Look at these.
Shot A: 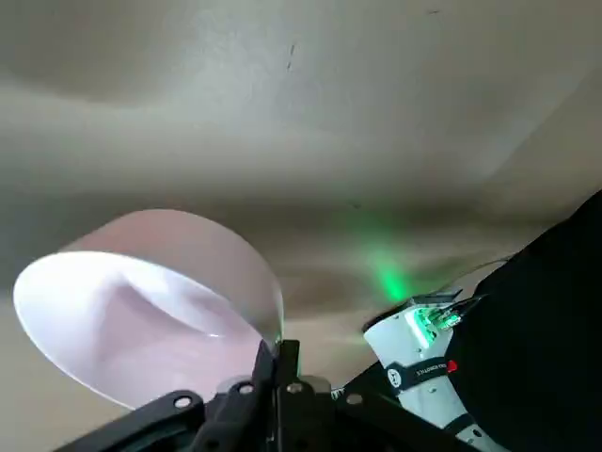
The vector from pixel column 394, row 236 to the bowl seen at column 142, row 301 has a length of 36.2 cm.
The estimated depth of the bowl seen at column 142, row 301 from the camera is 20.6 cm.
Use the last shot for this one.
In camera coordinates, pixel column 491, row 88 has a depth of 32.9 cm.
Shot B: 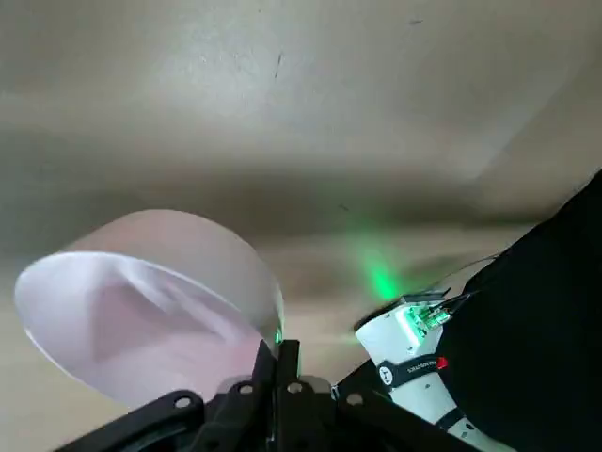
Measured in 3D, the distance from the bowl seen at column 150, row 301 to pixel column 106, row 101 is 12.9 cm.
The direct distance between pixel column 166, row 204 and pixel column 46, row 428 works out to 59.8 cm.
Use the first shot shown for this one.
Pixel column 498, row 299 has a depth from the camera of 74.5 cm.
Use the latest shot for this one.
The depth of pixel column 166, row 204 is 31.5 cm.
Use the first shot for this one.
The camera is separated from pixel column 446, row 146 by 37.3 cm.
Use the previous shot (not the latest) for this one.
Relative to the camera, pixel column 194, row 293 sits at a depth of 19.9 cm.
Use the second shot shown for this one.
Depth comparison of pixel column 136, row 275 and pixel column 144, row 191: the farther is pixel column 144, row 191.
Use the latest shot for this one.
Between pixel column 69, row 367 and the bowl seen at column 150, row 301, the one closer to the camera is pixel column 69, row 367.
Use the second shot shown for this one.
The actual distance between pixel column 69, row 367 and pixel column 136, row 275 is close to 5.1 cm.
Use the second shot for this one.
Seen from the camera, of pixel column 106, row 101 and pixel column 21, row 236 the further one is pixel column 21, row 236.
